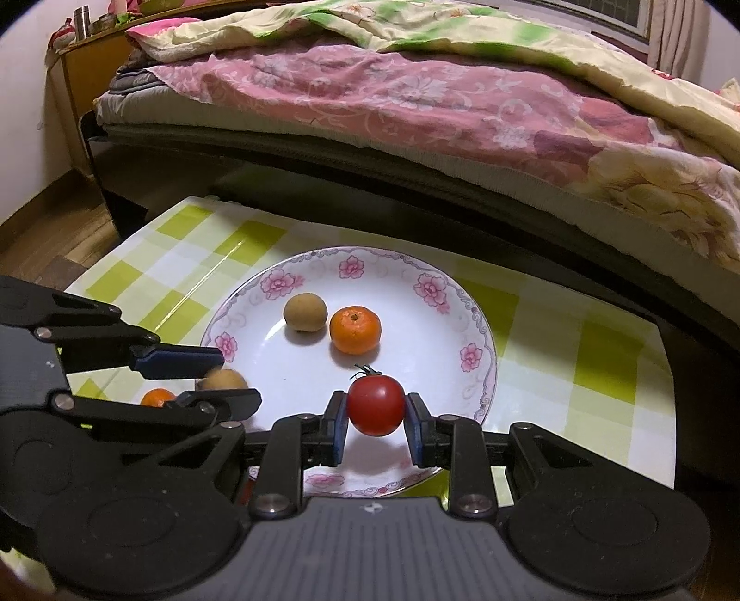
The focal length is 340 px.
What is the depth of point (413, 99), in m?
0.204
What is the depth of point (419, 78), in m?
0.208
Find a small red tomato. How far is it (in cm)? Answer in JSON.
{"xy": [376, 399], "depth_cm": 13.5}
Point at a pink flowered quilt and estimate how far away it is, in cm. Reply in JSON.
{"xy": [543, 124], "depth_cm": 17.3}
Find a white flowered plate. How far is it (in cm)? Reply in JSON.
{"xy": [435, 347], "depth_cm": 22.7}
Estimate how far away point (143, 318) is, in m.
0.257
